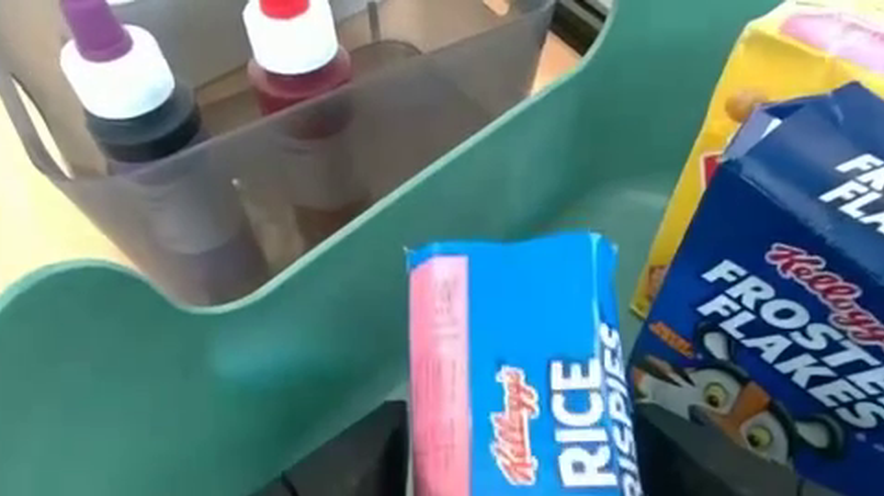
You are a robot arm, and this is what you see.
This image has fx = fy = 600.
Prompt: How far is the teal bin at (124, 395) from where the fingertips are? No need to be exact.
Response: ~9 cm

